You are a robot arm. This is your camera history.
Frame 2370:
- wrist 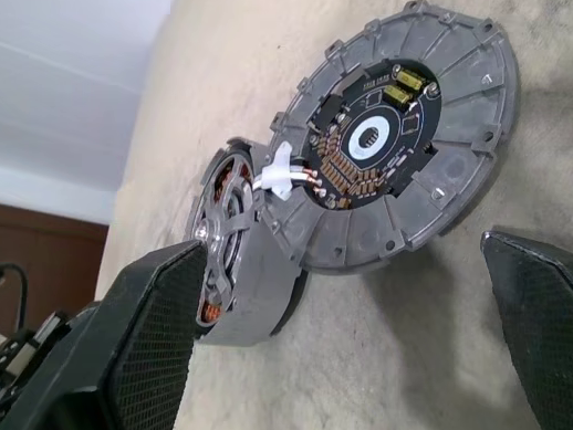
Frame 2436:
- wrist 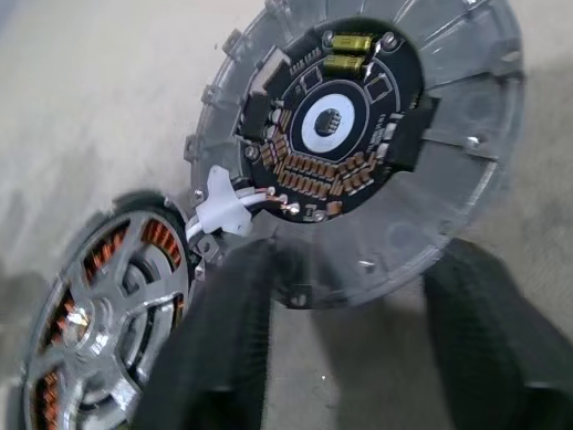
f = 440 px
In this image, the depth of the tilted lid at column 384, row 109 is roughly 10 centimetres.
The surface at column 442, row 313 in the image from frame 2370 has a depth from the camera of 11 centimetres.
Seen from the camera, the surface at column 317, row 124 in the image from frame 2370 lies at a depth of 16 centimetres.
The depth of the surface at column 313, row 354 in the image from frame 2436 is 12 centimetres.
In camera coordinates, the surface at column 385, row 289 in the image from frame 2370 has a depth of 13 centimetres.
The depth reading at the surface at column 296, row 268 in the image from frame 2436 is 10 centimetres.
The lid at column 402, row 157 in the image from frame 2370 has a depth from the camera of 12 centimetres.
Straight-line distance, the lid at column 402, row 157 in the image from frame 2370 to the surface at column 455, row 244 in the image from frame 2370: 3 centimetres.
